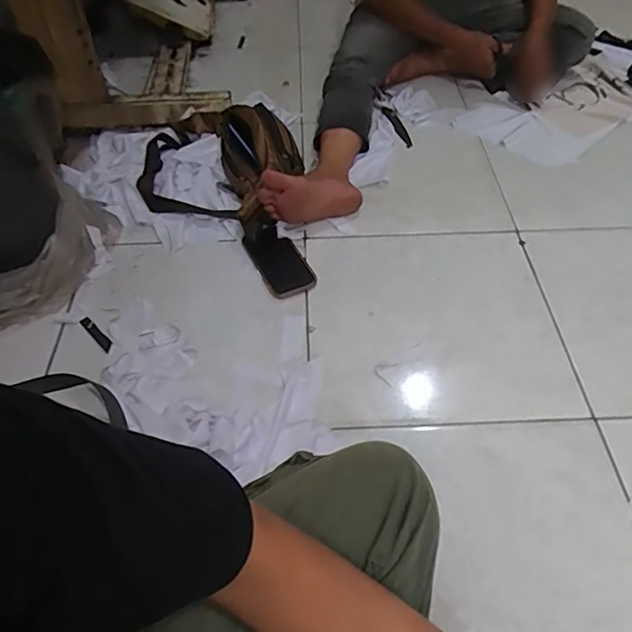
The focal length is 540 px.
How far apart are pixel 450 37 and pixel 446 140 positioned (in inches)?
13.72

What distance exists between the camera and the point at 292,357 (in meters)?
0.842

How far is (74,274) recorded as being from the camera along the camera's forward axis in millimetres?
953

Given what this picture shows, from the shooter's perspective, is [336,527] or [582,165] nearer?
[336,527]

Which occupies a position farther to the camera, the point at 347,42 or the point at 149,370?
the point at 347,42

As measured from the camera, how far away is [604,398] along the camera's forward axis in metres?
0.772

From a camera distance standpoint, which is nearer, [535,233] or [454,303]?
[454,303]

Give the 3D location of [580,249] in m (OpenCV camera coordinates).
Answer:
(0.477, -0.121, 0.975)

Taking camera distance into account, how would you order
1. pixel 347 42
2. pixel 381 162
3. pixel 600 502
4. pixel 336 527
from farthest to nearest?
pixel 347 42
pixel 381 162
pixel 600 502
pixel 336 527

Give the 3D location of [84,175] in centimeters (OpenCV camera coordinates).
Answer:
(-48.0, -29.0, 112.1)

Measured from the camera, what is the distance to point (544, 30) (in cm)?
123.5

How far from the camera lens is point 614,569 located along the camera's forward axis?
2.057 ft

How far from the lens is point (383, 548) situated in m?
0.477

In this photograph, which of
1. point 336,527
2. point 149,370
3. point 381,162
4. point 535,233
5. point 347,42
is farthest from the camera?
point 347,42

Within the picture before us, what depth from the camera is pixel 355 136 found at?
1.122 metres

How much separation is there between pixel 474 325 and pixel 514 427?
178 millimetres

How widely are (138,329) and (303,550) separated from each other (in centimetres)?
55.4

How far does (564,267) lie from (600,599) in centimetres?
53.3

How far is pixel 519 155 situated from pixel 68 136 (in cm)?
102.5

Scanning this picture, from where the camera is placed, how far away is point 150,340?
85.4 centimetres

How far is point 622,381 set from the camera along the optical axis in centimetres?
78.9

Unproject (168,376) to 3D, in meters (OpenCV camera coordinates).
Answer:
(-0.221, 0.090, 0.811)

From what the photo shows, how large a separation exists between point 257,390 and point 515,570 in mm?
402
